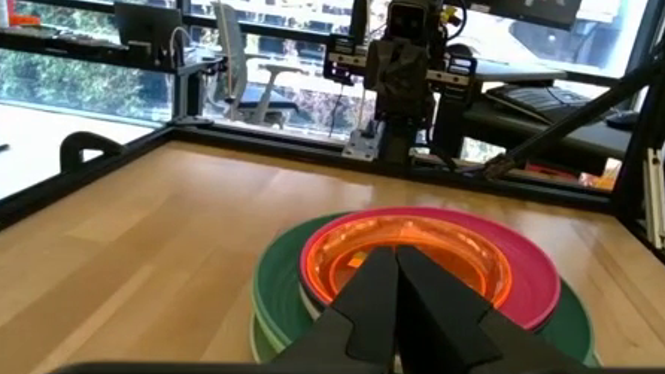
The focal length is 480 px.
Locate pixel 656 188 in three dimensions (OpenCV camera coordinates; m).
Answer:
(0.466, 0.002, 0.675)

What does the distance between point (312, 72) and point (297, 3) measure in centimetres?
45.3

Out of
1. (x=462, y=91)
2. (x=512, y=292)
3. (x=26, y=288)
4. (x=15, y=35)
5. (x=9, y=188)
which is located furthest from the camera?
(x=9, y=188)

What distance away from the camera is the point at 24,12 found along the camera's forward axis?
2.447 metres

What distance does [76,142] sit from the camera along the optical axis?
0.651 meters

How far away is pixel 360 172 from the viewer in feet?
2.532

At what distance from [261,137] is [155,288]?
455 millimetres

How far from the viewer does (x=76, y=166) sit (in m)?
0.608

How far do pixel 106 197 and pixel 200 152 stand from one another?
21.3 centimetres

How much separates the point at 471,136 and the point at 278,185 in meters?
0.565

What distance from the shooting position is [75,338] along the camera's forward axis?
0.346 metres

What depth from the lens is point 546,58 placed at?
3.219 meters

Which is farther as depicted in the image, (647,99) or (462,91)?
(647,99)

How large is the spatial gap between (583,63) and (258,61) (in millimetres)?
2188

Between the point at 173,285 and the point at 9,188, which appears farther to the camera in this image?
the point at 9,188

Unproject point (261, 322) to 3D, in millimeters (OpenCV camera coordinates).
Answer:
(-46, 88, 315)

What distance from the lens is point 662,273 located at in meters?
0.568

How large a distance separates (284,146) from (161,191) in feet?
0.794

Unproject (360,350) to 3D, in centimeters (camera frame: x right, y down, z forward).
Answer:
(0.4, 2.1, 6.1)

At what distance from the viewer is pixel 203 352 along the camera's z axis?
35.0cm

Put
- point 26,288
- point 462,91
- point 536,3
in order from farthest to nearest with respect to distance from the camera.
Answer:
1. point 536,3
2. point 462,91
3. point 26,288

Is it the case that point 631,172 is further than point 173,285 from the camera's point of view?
Yes

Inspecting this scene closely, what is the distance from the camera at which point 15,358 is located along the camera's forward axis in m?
0.323
